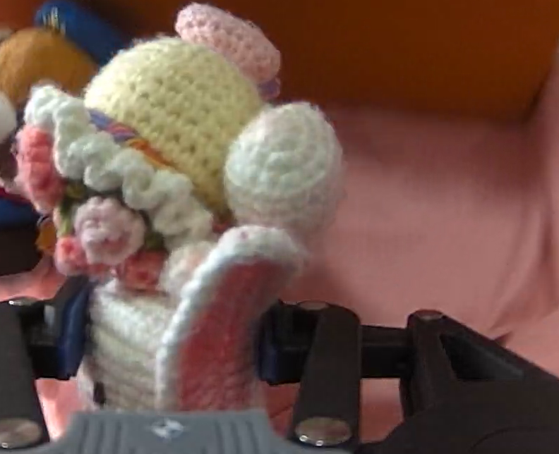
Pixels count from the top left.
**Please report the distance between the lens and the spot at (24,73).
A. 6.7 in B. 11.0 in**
A.

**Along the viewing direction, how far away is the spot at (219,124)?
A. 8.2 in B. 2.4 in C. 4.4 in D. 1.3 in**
C.

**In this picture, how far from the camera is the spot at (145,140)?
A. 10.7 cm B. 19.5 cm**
A.

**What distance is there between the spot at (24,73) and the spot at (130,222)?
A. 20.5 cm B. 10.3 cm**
B.

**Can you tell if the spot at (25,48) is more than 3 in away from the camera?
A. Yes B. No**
A.

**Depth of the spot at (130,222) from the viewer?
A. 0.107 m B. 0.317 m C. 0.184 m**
A.

